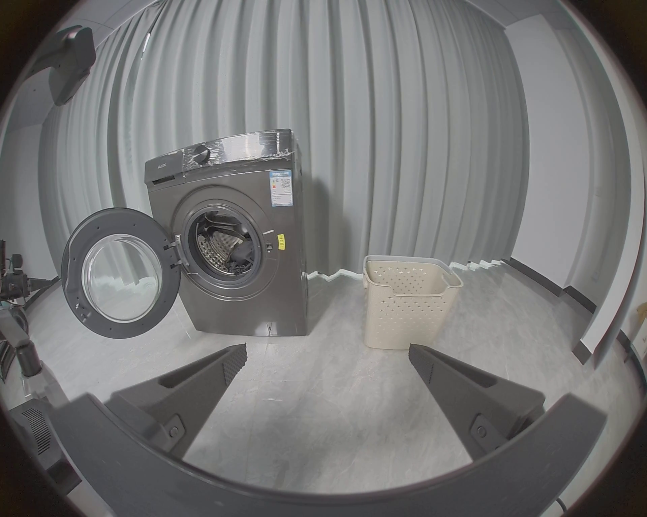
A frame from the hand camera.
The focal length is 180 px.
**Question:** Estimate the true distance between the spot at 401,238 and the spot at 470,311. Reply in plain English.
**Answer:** 27.4 in or so.

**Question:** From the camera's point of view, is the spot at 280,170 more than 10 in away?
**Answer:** yep

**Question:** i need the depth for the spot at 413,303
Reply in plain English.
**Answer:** Looks like 23.1 in.

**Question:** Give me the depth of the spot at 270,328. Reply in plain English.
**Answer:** Looks like 29.6 in.

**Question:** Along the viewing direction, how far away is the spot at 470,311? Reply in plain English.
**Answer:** The depth is 34.2 in.

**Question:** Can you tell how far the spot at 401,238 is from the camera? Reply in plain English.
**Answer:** The camera is 48.8 in from the spot at 401,238.

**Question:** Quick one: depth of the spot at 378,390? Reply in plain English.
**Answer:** I'd say 21.1 in.

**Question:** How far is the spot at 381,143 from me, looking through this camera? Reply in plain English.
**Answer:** I'd estimate 38.0 in.

